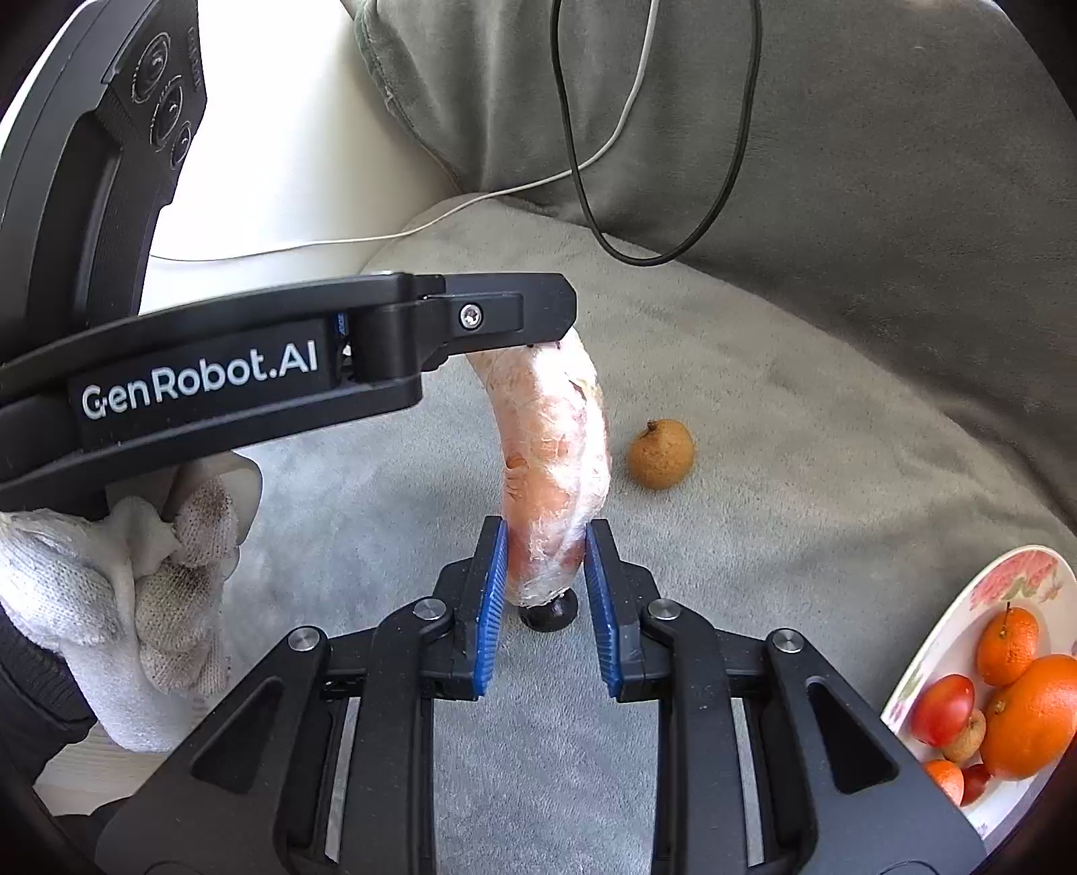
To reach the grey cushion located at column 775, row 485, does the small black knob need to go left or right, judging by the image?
right
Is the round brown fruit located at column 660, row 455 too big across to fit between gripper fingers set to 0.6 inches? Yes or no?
yes
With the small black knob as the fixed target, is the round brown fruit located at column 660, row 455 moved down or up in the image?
down
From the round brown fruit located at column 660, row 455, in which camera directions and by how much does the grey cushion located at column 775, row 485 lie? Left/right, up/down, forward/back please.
right by 2.1 inches, down by 0.6 inches, back by 0.1 inches
